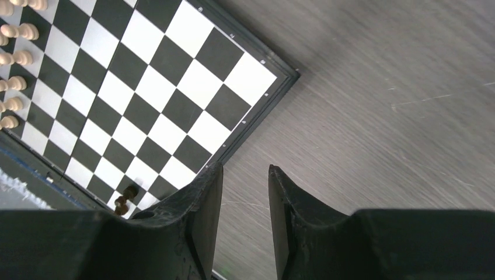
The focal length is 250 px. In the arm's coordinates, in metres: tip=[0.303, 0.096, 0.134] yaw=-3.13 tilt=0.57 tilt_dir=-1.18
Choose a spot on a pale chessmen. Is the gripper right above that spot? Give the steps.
Pale chessmen: pixel (26, 30)
Where the gripper would land: (273, 116)
Error right in the picture: about -0.257 m
Error up in the picture: about 0.084 m
Picture right, in the arm's axes = (cos(yaw), sin(yaw)) = (cos(-3.13), sin(-3.13)) = (-1.000, -0.012)
Picture up, in the arm's axes = (-sin(yaw), cos(yaw)) = (0.012, -1.000)
Move = error right * picture right + error up * picture up = -0.257 * (-1.000, -0.012) + 0.084 * (0.012, -1.000) = (0.258, -0.081) m
New position = tip + move = (0.303, 0.096) + (0.258, -0.081) = (0.561, 0.015) m
Length of the move = sqrt(0.258^2 + (-0.081)^2) = 0.270 m
Lined up (within 0.02 m)? 0.270 >= 0.02, so no
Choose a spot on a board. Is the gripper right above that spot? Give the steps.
Board: pixel (153, 84)
Where the gripper would land: (273, 116)
Error right in the picture: about -0.122 m
Error up in the picture: about 0.031 m
Picture right, in the arm's axes = (cos(yaw), sin(yaw)) = (cos(-3.13), sin(-3.13)) = (-1.000, -0.012)
Picture up, in the arm's axes = (-sin(yaw), cos(yaw)) = (0.012, -1.000)
Move = error right * picture right + error up * picture up = -0.122 * (-1.000, -0.012) + 0.031 * (0.012, -1.000) = (0.122, -0.030) m
New position = tip + move = (0.303, 0.096) + (0.122, -0.030) = (0.425, 0.066) m
Length of the move = sqrt(0.122^2 + (-0.030)^2) = 0.126 m
Lined up (within 0.02 m)? 0.126 >= 0.02, so no
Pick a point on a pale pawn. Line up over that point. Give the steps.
Pale pawn: pixel (13, 104)
Where the gripper would land: (273, 116)
Error right in the picture: about -0.327 m
Error up in the picture: about 0.000 m
Picture right, in the arm's axes = (cos(yaw), sin(yaw)) = (cos(-3.13), sin(-3.13)) = (-1.000, -0.012)
Picture up, in the arm's axes = (-sin(yaw), cos(yaw)) = (0.012, -1.000)
Move = error right * picture right + error up * picture up = -0.327 * (-1.000, -0.012) + 0.000 * (0.012, -1.000) = (0.327, 0.004) m
New position = tip + move = (0.303, 0.096) + (0.327, 0.004) = (0.630, 0.100) m
Length of the move = sqrt(0.327^2 + 0.004^2) = 0.327 m
Already lined up (within 0.02 m)? 0.327 >= 0.02, so no
